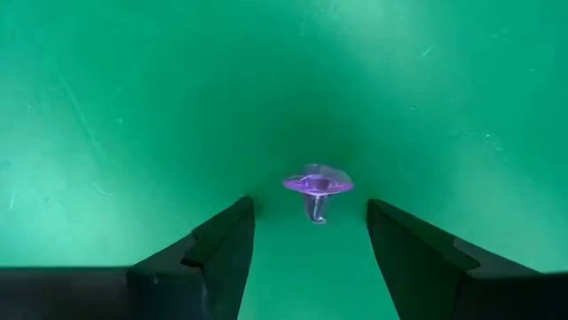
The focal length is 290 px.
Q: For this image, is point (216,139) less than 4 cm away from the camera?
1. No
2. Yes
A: 1
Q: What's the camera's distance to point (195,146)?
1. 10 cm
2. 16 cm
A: 1
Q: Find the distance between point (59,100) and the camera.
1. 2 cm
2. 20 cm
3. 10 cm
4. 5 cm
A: 3
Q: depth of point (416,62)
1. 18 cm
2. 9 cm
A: 2
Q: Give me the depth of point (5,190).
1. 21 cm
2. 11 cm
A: 2
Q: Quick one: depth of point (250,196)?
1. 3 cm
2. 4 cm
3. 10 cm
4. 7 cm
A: 3
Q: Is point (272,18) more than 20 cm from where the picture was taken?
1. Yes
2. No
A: 2
